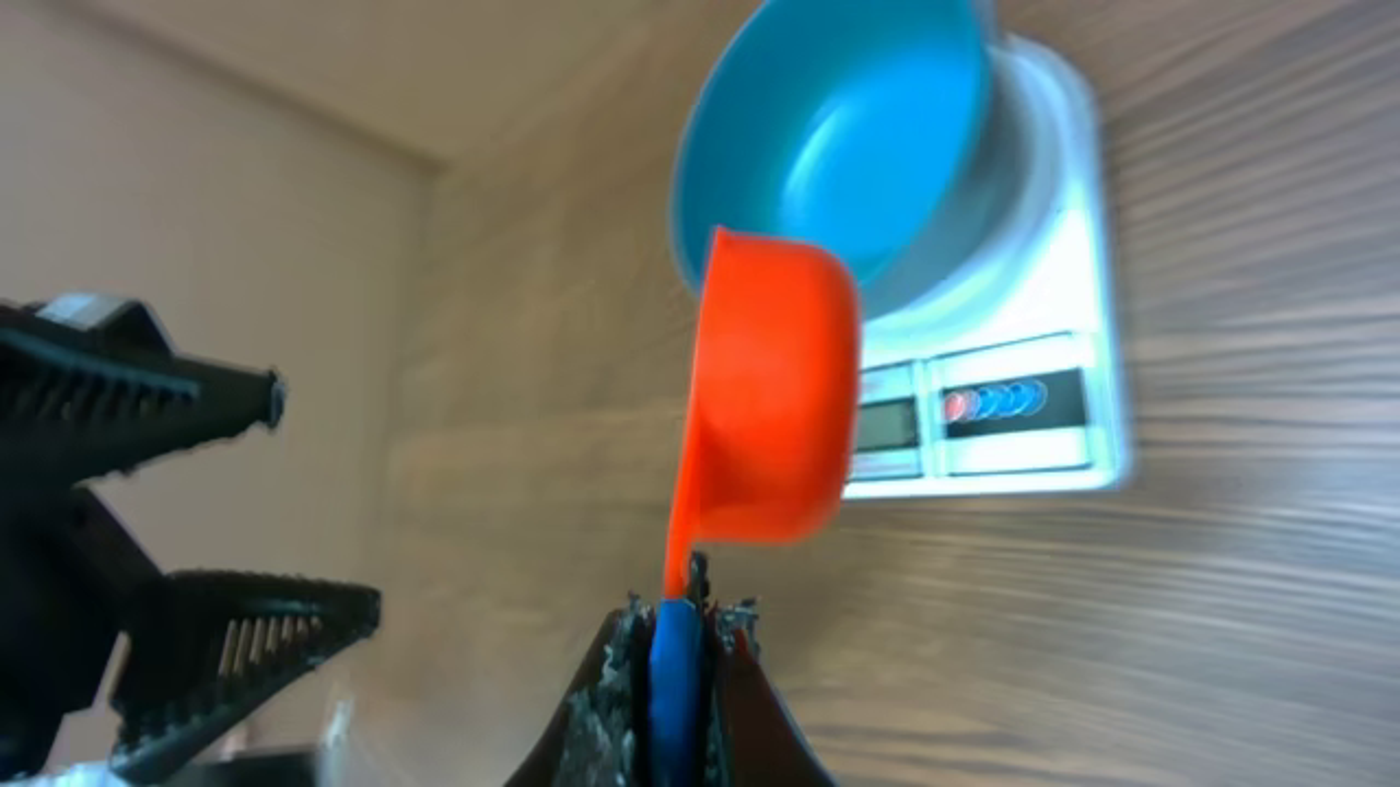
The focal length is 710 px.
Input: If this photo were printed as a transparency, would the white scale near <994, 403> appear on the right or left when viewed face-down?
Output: left
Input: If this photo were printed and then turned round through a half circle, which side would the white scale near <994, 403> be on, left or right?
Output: left
